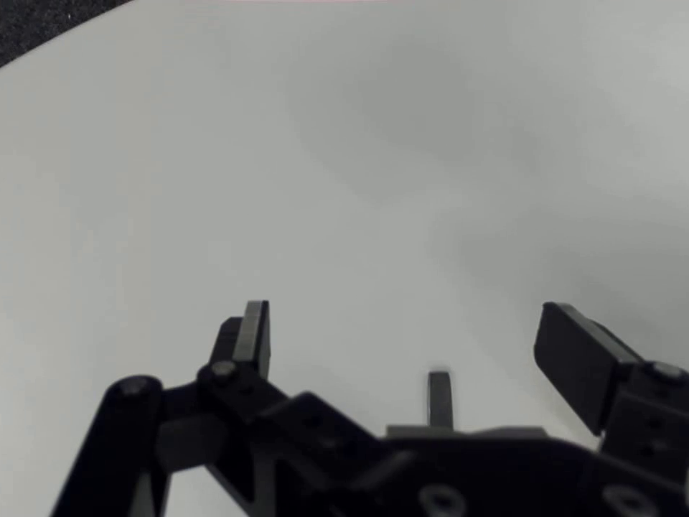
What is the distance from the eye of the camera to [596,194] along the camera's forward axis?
0.245m

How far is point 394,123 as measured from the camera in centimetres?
24.2

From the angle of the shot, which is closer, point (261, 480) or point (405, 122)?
point (261, 480)

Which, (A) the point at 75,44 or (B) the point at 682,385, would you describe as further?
(A) the point at 75,44

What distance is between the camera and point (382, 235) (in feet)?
0.790

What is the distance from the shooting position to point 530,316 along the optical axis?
0.242m

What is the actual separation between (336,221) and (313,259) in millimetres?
22

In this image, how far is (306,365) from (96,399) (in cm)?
10.5

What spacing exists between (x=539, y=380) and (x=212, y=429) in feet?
0.596

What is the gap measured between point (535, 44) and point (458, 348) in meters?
0.152

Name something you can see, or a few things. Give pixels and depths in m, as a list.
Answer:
- slim utensil [440,398]: 0.238 m

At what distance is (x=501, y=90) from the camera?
0.803 feet

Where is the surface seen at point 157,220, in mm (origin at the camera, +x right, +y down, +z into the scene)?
(-93, -19, 236)

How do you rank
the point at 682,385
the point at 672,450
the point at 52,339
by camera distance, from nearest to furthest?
1. the point at 672,450
2. the point at 682,385
3. the point at 52,339

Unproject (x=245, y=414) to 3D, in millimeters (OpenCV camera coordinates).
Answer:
(-20, 31, 97)

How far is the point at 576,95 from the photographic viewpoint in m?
0.246

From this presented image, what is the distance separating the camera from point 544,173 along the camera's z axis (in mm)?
244

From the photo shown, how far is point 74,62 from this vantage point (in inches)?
9.32
